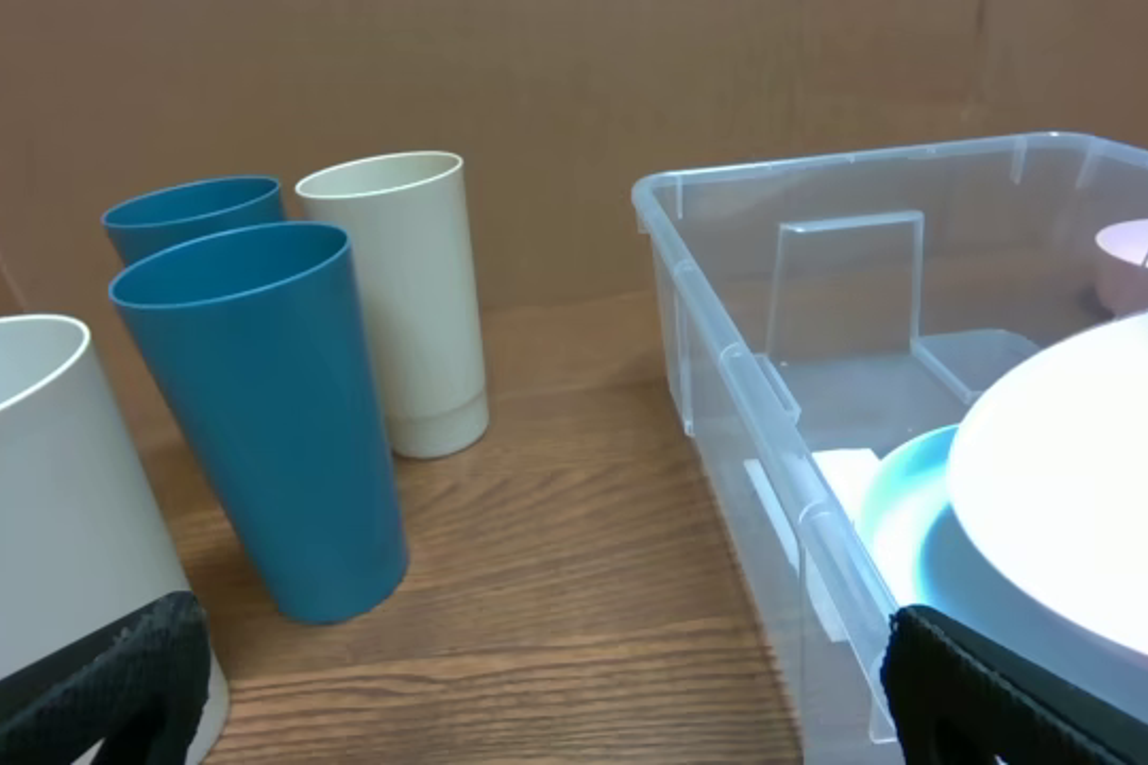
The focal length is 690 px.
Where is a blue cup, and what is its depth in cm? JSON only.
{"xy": [237, 304], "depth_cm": 23.1}
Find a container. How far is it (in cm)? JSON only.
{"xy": [874, 273], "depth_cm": 45.0}
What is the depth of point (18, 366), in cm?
23.6
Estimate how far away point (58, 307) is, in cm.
60.3
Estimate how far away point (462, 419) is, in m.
0.422
